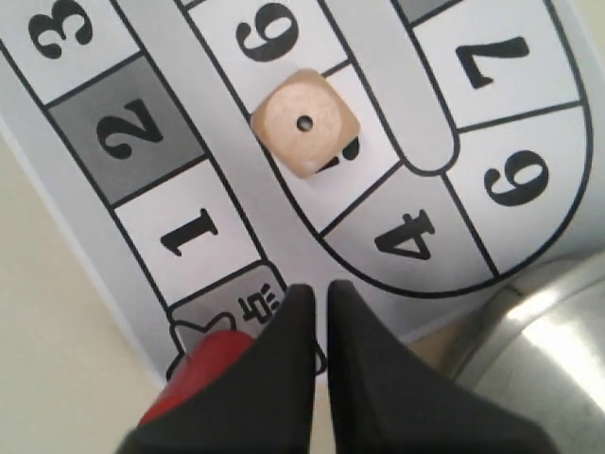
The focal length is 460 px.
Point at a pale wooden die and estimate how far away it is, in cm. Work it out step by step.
Location: (303, 122)
Endpoints: (275, 90), (334, 157)
Size in the image = sqrt((334 - 275)^2 + (157 - 90)^2) = 89 px
Actual size: about 2.9 cm
Depth = focal length * actual size / size in the image = 460 * 2.9 / 89 = 15.0 cm
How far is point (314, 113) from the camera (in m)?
0.151
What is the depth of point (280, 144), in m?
0.153
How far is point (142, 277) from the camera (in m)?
0.192
